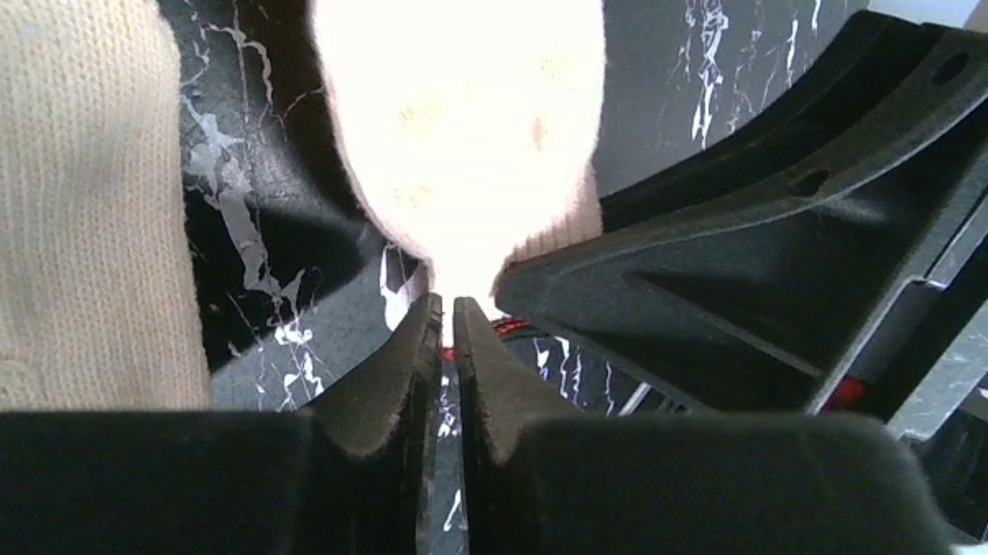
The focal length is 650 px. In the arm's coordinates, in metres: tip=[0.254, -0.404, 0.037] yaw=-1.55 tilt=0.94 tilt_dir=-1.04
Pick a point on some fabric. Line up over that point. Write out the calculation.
Fabric: pixel (61, 61)
Going straight down, the gripper lands at: (382, 277)
Gap right in the picture ≈ -0.064 m
Gap up in the picture ≈ 0.066 m
Picture right, in the arm's axes = (cos(yaw), sin(yaw)) = (cos(-1.55), sin(-1.55)) = (0.021, -1.000)
Picture up, in the arm's axes = (-sin(yaw), cos(yaw)) = (1.000, 0.021)
Move = gap right × picture right + gap up × picture up = -0.064 × (0.021, -1.000) + 0.066 × (1.000, 0.021) = (0.065, 0.065) m
New position = tip + move = (0.254, -0.404) + (0.065, 0.065) = (0.319, -0.339) m
Length of the move = √(0.065² + 0.065²) = 0.092 m
Lined up already (within 0.02 m)? 0.092 ≥ 0.02, so no
